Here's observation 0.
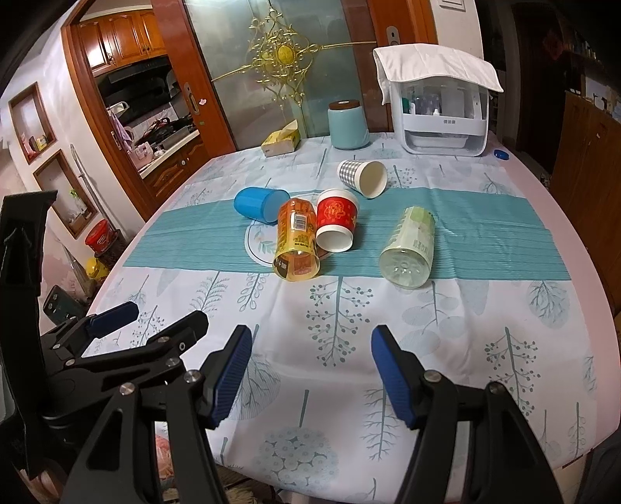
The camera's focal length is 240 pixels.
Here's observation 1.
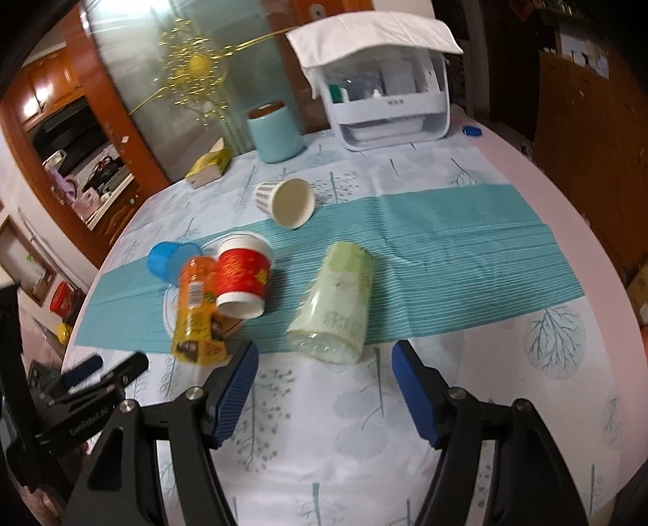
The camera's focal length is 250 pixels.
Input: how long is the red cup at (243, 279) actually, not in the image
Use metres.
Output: Approximately 0.101 metres.
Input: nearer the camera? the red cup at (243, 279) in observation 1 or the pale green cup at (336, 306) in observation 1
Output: The pale green cup.
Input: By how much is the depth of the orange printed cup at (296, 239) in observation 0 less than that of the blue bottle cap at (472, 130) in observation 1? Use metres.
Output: 0.117 metres.
